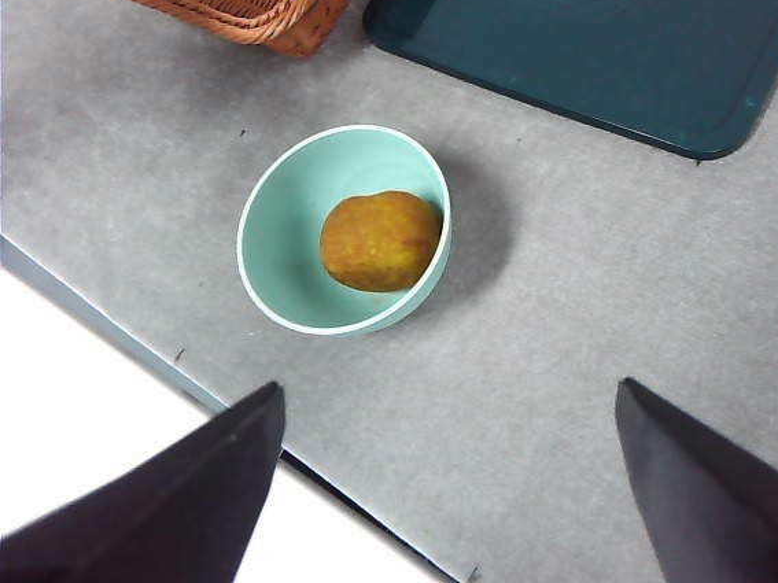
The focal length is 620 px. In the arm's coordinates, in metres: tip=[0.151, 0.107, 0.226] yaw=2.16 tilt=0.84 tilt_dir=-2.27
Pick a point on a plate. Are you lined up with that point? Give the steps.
Plate: at (605, 21)
Where the gripper would land if lowered vertically: (572, 480)
Offset right in the image ≈ 0.041 m
Offset up in the image ≈ 0.270 m
Image right, in the arm's axes = (cos(yaw), sin(yaw)) = (cos(2.16), sin(2.16)) = (-0.556, 0.831)
Image up, in the arm's axes = (-sin(yaw), cos(yaw)) = (-0.831, -0.556)
Move = offset right · image right + offset up · image up = 0.041 · (-0.556, 0.831) + 0.270 · (-0.831, -0.556) = (-0.247, -0.116) m
New position = tip + move = (0.151, 0.107) + (-0.247, -0.116) = (-0.096, -0.009) m
Distance to move = √((-0.247)² + (-0.116)²) = 0.273 m
Lined up (within 0.02 m)? 0.273 ≥ 0.02, so no
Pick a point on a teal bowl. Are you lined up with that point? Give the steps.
Teal bowl: at (281, 246)
Where the gripper would land if lowered vertically: (572, 480)
Offset right in the image ≈ -0.153 m
Offset up in the image ≈ 0.125 m
Image right, in the arm's axes = (cos(yaw), sin(yaw)) = (cos(2.16), sin(2.16)) = (-0.556, 0.831)
Image up, in the arm's axes = (-sin(yaw), cos(yaw)) = (-0.831, -0.556)
Move = offset right · image right + offset up · image up = -0.153 · (-0.556, 0.831) + 0.125 · (-0.831, -0.556) = (-0.019, -0.197) m
New position = tip + move = (0.151, 0.107) + (-0.019, -0.197) = (0.132, -0.090) m
Distance to move = √((-0.019)² + (-0.197)²) = 0.198 m
Lined up (within 0.02 m)? 0.198 ≥ 0.02, so no
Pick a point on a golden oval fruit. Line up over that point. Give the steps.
Golden oval fruit: at (379, 240)
Where the gripper would land if lowered vertically: (572, 480)
Offset right in the image ≈ -0.088 m
Offset up in the image ≈ 0.117 m
Image right, in the arm's axes = (cos(yaw), sin(yaw)) = (cos(2.16), sin(2.16)) = (-0.556, 0.831)
Image up, in the arm's axes = (-sin(yaw), cos(yaw)) = (-0.831, -0.556)
Move = offset right · image right + offset up · image up = -0.088 · (-0.556, 0.831) + 0.117 · (-0.831, -0.556) = (-0.048, -0.138) m
New position = tip + move = (0.151, 0.107) + (-0.048, -0.138) = (0.103, -0.031) m
Distance to move = √((-0.048)² + (-0.138)²) = 0.146 m
Lined up before moving (within 0.02 m)? 0.146 ≥ 0.02, so no
